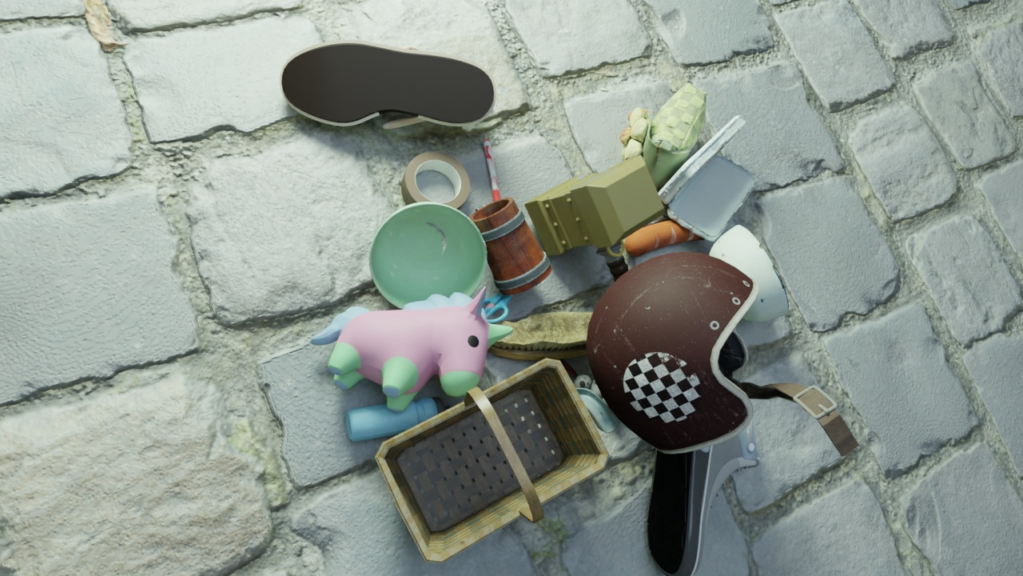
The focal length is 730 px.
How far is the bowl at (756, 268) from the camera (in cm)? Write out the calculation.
Edges: (726, 231), (773, 320)
Actual size parallel to the image plane: about 15.3 cm
Size in pixels = sqrt((773 - 726)^2 + (320 - 231)^2) = 101 px
Depth = focal length * actual size / size in pixels = 730 * 15.3 / 101 = 110.6 cm
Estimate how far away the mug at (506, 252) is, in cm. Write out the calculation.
Edges: (488, 203), (531, 288)
Actual size parallel to the image plane: about 13.1 cm
Size in pixels = sqrt((531 - 488)^2 + (288 - 203)^2) = 95 px
Depth = focal length * actual size / size in pixels = 730 * 13.1 / 95 = 100.7 cm
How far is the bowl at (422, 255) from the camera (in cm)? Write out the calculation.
Edges: (368, 255), (487, 255)
Actual size parallel to the image plane: about 15.5 cm
Size in pixels = 487 - 368 = 119 px
Depth = focal length * actual size / size in pixels = 730 * 15.5 / 119 = 95.1 cm
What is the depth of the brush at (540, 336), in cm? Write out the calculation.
Edges: (489, 348), (586, 342)
Actual size parallel to the image plane: about 13.3 cm
Size in pixels = sqrt((586 - 489)^2 + (348 - 342)^2) = 97 px
Depth = focal length * actual size / size in pixels = 730 * 13.3 / 97 = 100.1 cm
